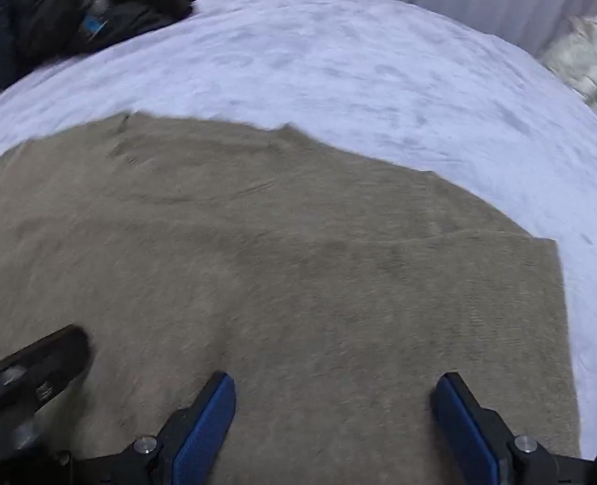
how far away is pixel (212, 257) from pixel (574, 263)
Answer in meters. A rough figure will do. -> Roughly 0.23 m in a straight line.
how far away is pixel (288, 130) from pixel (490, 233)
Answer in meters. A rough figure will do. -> Roughly 0.15 m in a straight line.
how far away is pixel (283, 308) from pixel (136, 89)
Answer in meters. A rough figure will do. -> Roughly 0.28 m in a straight line.
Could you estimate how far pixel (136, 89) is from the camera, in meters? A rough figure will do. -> The depth is 0.27 m.
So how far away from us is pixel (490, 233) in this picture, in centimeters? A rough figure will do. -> Somewhere near 16 cm.
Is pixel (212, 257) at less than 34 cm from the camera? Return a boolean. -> True
